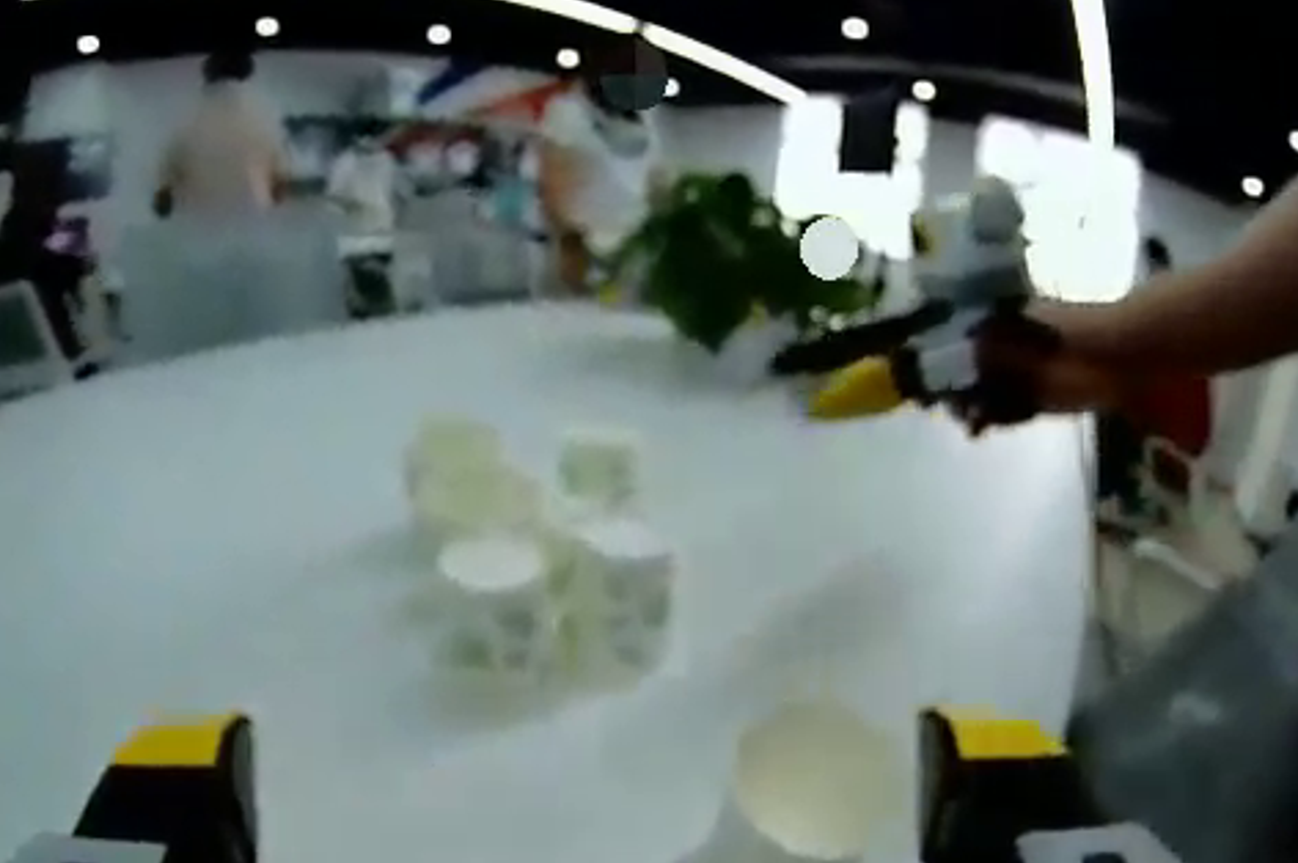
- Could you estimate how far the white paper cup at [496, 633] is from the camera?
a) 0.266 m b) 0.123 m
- a
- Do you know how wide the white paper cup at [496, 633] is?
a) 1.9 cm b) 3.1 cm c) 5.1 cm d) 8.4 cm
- c
